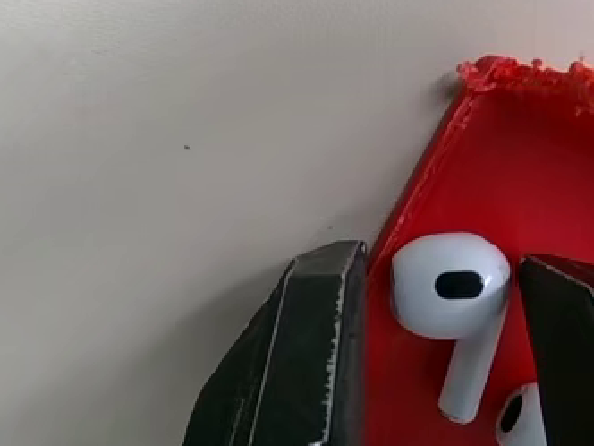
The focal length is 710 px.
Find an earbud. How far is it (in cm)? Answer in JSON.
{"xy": [453, 274], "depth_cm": 10.2}
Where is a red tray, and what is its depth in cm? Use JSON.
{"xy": [544, 162], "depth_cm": 10.7}
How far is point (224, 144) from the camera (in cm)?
10.2
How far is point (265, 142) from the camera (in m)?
0.103
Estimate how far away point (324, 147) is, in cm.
10.5
